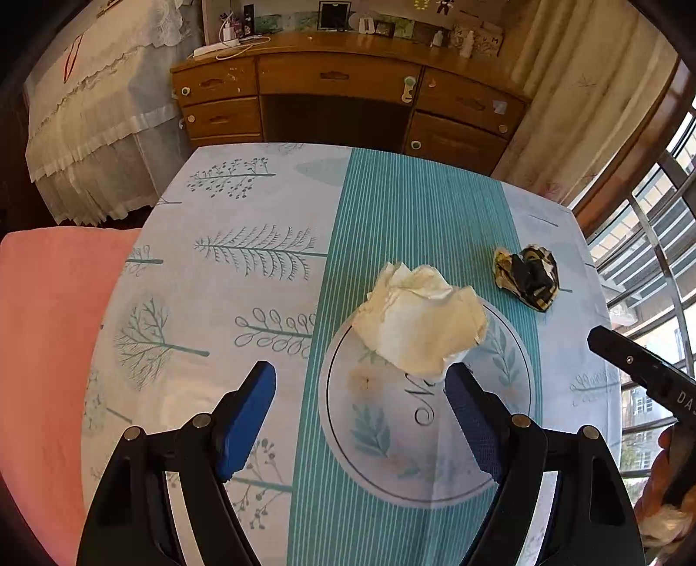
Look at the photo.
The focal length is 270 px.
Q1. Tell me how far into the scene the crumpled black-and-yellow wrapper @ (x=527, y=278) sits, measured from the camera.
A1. About 8.5 inches

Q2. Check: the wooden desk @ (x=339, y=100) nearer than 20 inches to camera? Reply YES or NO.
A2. NO

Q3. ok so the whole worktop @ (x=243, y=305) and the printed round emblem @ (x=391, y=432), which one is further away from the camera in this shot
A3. The whole worktop

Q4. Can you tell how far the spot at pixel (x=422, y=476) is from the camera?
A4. About 6.9 inches

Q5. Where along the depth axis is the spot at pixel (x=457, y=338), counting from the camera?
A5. About 6.7 inches

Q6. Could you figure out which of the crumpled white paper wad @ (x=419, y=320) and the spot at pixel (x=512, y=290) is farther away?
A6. The spot at pixel (x=512, y=290)

